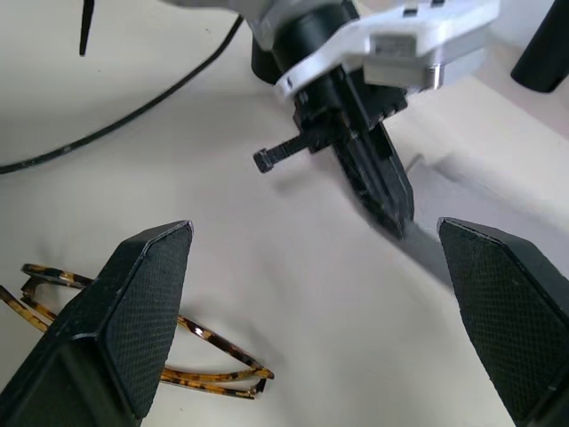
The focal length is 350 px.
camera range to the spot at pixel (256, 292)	196 mm.
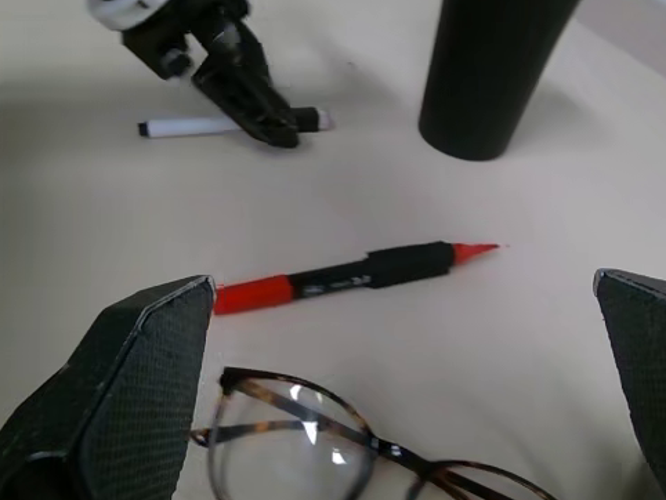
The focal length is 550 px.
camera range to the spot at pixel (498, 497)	172 mm.
